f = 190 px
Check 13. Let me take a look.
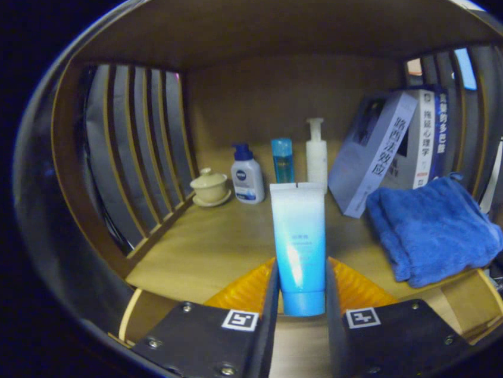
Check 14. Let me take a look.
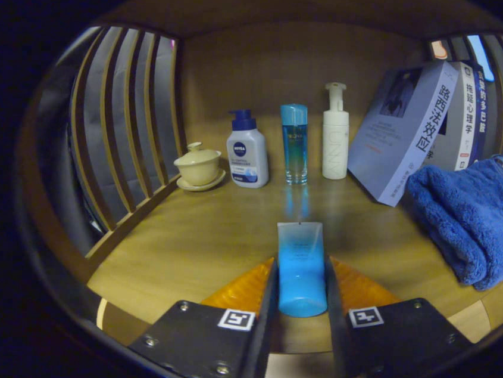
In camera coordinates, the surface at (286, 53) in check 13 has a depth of thirty-three centimetres.
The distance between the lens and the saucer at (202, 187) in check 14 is thirty-one centimetres.
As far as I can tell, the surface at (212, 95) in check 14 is thirty-three centimetres from the camera.
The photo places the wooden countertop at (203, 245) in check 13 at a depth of thirty centimetres.
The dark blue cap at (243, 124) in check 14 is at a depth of twenty-seven centimetres.
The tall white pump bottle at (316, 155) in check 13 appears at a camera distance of thirty-seven centimetres.
